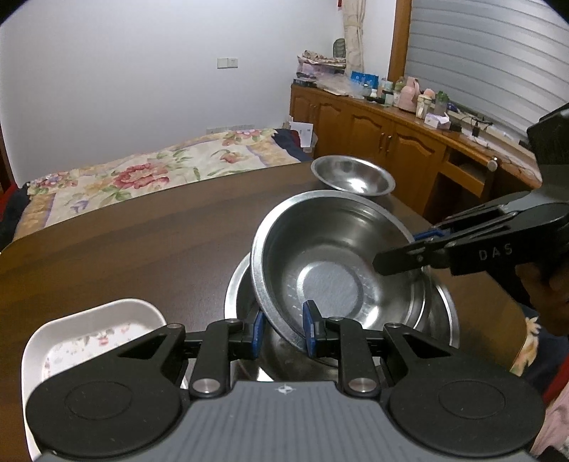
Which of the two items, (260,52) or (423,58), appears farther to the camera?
(260,52)

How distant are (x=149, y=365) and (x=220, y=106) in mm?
2239

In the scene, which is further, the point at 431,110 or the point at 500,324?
the point at 431,110

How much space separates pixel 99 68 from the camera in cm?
119.2

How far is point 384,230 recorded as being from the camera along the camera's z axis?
0.199 m

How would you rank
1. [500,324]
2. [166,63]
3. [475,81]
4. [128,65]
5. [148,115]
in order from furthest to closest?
[148,115] > [166,63] > [128,65] > [475,81] > [500,324]

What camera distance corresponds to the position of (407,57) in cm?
144.1

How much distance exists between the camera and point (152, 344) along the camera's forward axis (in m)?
0.083

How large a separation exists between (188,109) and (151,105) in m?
0.305

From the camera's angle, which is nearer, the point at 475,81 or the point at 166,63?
the point at 475,81

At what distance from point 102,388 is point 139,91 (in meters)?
2.147

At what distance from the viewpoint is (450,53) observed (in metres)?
1.137

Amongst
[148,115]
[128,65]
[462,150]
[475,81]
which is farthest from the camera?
[148,115]

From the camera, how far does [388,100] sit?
1528 mm

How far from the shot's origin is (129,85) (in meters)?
1.414

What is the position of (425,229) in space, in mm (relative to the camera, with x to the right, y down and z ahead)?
(205, -26, 358)

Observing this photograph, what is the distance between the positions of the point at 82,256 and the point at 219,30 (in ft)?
6.792

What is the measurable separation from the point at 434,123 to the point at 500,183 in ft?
2.685

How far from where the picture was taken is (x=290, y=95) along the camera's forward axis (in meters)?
2.095

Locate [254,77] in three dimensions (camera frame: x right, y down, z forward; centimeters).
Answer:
(-27.9, -140.5, 185.8)

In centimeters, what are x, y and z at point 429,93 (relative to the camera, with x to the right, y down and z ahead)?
(92.5, -100.1, 133.8)

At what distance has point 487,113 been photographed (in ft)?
3.646

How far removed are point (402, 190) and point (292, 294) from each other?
1419 millimetres
